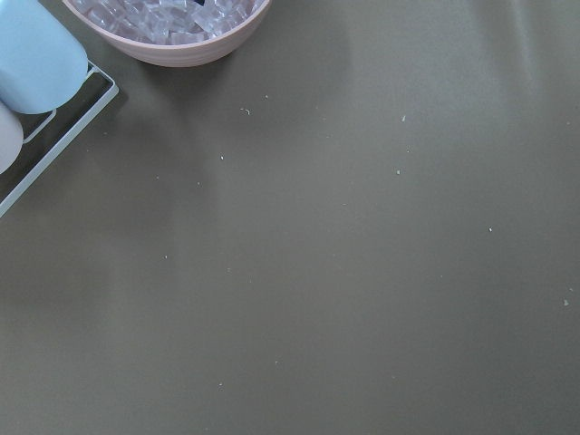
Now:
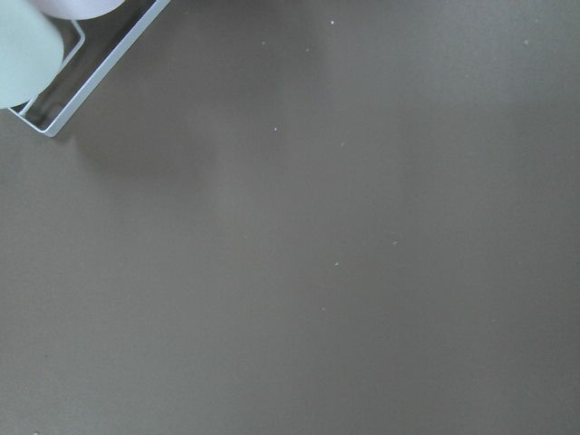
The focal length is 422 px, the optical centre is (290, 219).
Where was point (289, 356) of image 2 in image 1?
out of view
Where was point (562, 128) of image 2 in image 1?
[433, 248]
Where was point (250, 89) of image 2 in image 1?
[143, 220]
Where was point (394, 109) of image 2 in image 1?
[278, 235]
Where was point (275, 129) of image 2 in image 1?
[166, 257]
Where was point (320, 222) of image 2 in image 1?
[207, 344]
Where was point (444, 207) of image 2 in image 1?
[324, 326]
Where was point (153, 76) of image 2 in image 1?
[52, 211]
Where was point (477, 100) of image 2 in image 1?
[354, 225]
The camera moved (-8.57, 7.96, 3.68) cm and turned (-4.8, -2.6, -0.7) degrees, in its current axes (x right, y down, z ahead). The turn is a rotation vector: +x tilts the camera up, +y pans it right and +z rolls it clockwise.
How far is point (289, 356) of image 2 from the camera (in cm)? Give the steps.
Same point in image 1: out of view, so can't triangulate
Estimated depth ≈ 35.5 cm
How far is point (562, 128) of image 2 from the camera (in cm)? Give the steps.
Same point in image 1: (433, 248)
Lens distortion: small
With the camera's turn undone = (433, 248) rotated by (4.8, 2.6, 0.7) degrees = (454, 215)
Parallax in x = 454 - 562 = -108 px
Pixels from centre = 454 - 290 = 164 px
Depth = (focal length × move right - pixels from centre × move ahead) / parallax = (422 × (-8.57) - 164 × 3.68) / (-108) = (-3616.54 - 603.52) / (-108) = -4220.06 / (-108) = 39.1 cm
